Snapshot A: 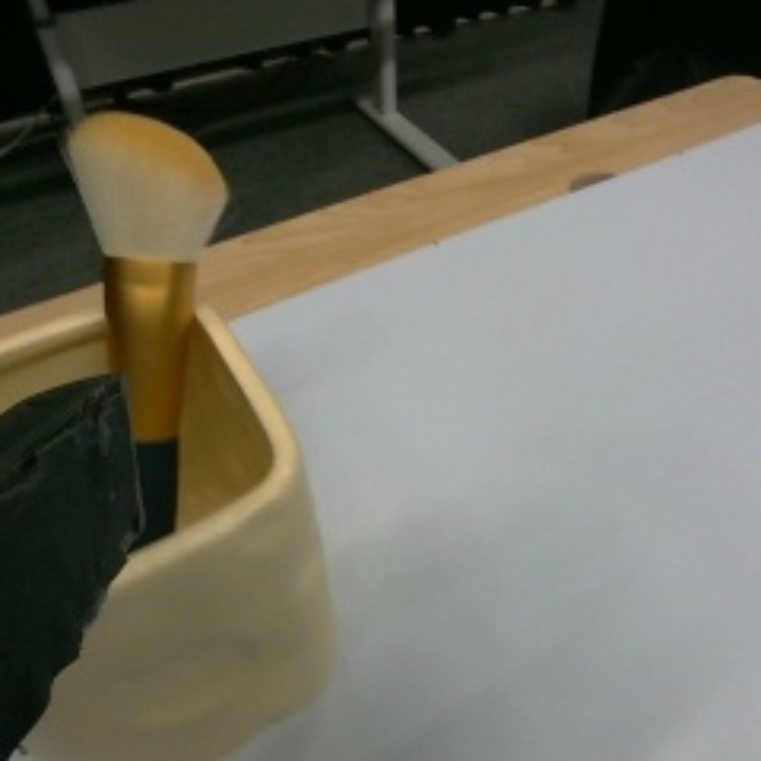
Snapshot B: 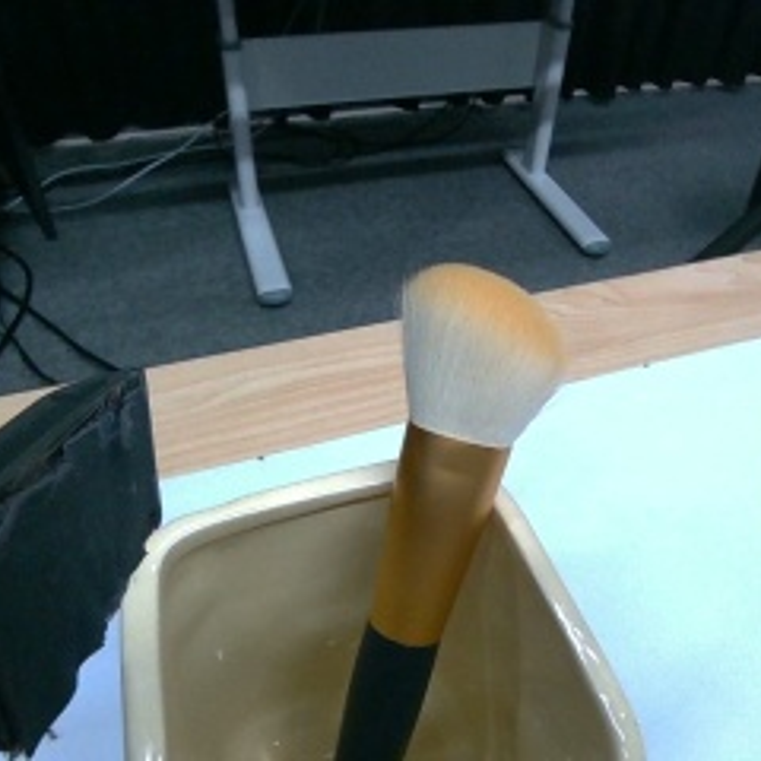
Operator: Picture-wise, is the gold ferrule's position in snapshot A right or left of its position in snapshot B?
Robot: left
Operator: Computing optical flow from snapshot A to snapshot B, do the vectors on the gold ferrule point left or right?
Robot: right
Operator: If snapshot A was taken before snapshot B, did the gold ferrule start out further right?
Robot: no
